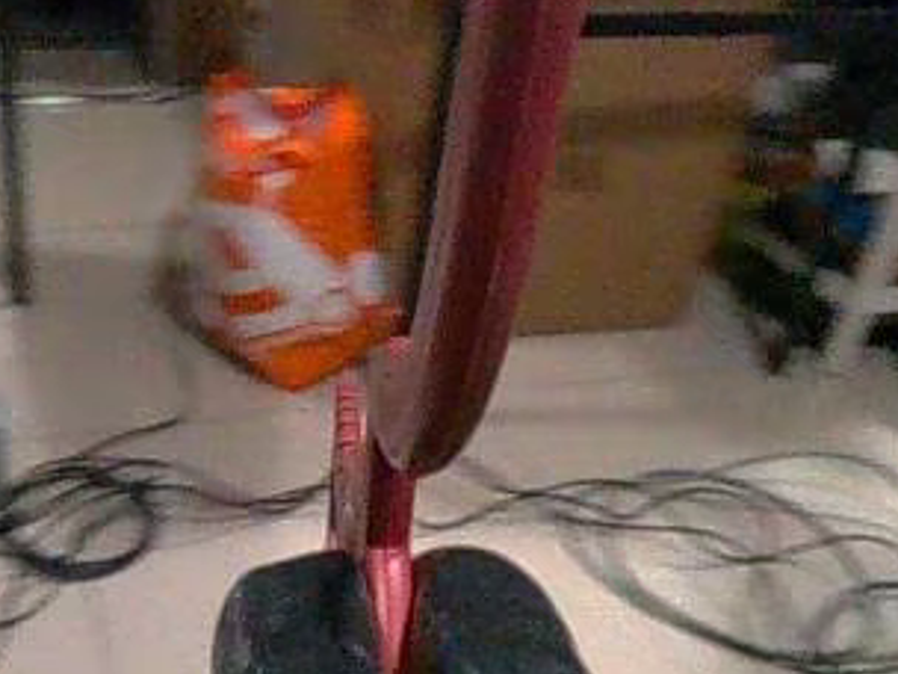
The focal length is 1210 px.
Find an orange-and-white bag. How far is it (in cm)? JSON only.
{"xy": [288, 282], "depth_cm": 128.6}
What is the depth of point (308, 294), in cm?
129.9
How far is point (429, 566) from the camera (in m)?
0.09
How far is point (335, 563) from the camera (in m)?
0.09
